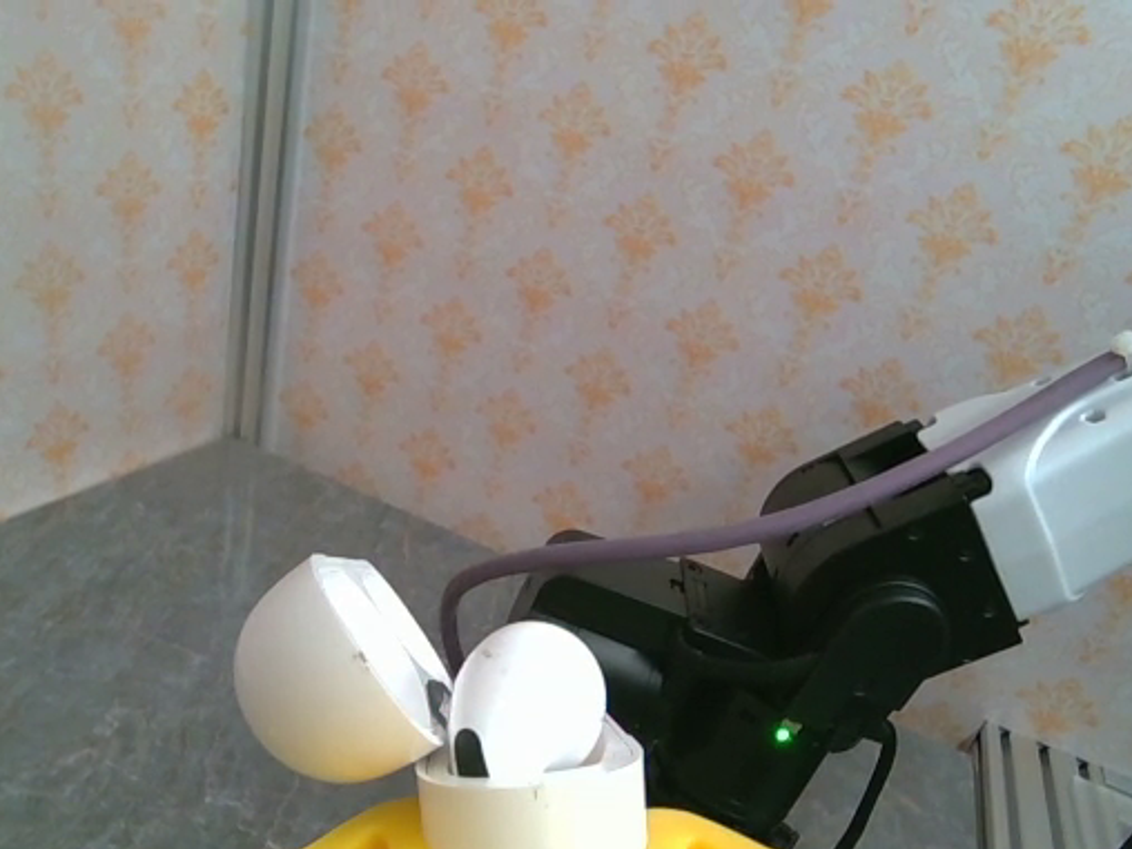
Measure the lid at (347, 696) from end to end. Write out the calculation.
Actual size ≈ 2.0 cm
Endpoints: (275, 586), (397, 770)
Size in the image = sqrt((397 - 275)^2 + (770 - 586)^2) = 221 px
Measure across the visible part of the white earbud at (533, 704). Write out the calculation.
Actual size ≈ 1.5 cm
Endpoints: (451, 704), (604, 704)
Size in the image = 604 - 451 = 153 px
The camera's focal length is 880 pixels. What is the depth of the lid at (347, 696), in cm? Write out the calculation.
Distance from the camera = focal length * actual size / size in the image = 880 * 2.0 / 221 = 8.0 cm
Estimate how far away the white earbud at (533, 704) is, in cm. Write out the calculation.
Distance from the camera = focal length * actual size / size in the image = 880 * 1.5 / 153 = 8.6 cm
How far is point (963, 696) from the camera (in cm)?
70.1
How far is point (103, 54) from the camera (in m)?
0.604
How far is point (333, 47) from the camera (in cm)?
71.6
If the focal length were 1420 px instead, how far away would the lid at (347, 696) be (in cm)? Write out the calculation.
Distance from the camera = focal length * actual size / size in the image = 1420 * 2.0 / 221 = 12.9 cm
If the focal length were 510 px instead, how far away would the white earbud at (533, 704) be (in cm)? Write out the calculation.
Distance from the camera = focal length * actual size / size in the image = 510 * 1.5 / 153 = 5.0 cm
